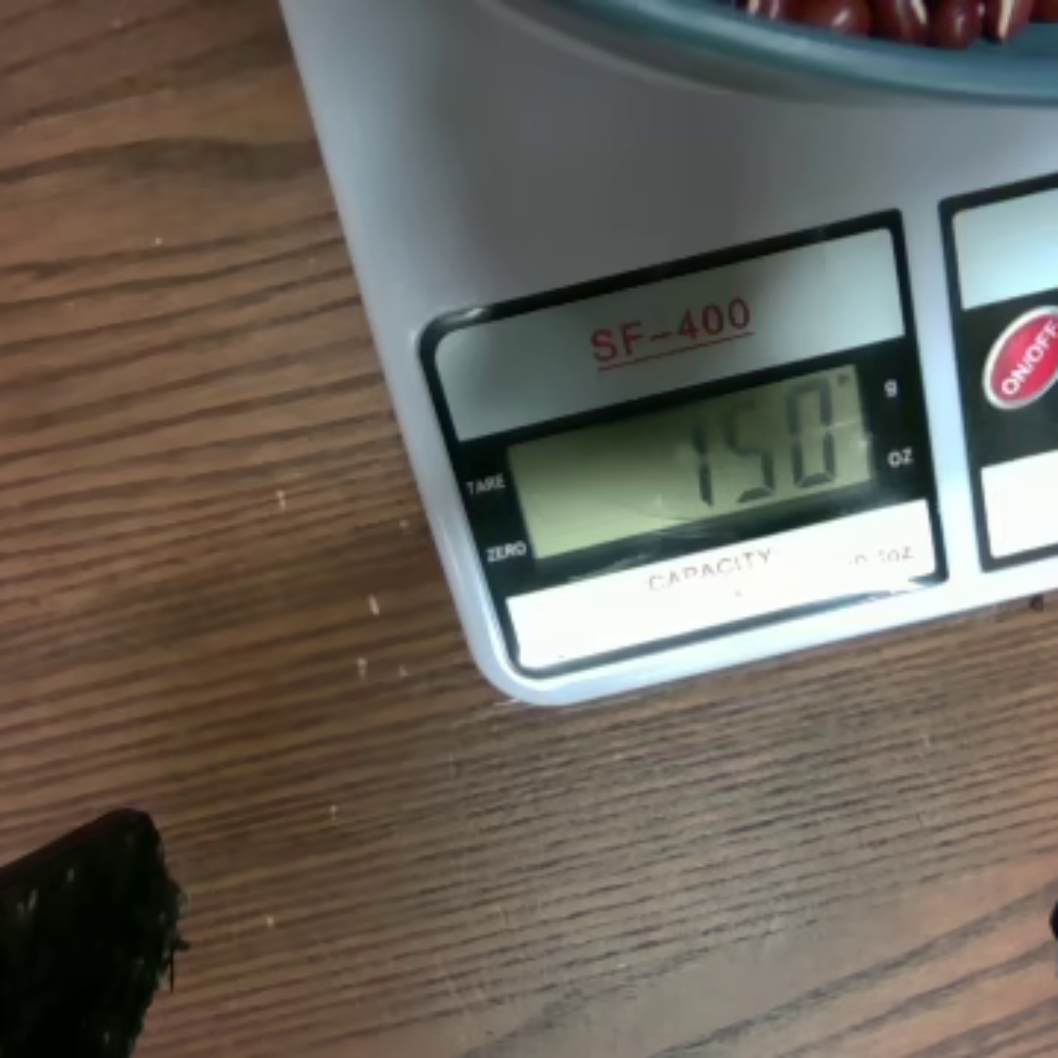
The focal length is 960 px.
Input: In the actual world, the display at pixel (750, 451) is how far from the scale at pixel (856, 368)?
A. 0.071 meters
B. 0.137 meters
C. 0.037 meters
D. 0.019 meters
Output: D.
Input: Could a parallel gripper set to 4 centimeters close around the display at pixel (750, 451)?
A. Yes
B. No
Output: A.
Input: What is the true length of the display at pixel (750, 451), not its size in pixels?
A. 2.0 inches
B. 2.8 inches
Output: A.
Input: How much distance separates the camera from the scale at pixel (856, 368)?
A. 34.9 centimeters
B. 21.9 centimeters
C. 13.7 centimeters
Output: C.
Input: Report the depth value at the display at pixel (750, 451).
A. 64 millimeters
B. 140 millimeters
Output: B.
